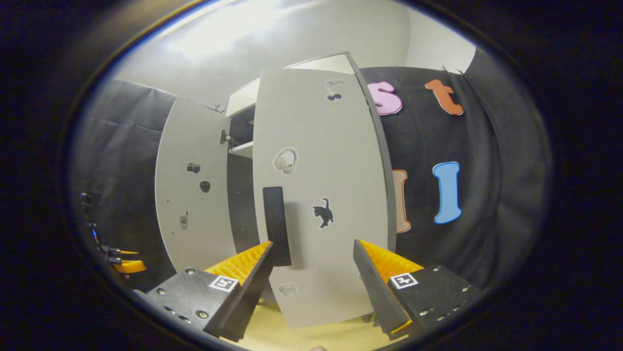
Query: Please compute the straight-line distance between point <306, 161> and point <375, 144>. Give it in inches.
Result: 6.2
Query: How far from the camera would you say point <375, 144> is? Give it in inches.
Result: 12.3
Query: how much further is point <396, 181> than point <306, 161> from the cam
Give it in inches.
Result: 13.2
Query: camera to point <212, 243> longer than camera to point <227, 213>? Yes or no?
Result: no
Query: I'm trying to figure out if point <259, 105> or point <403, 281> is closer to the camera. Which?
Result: point <403, 281>
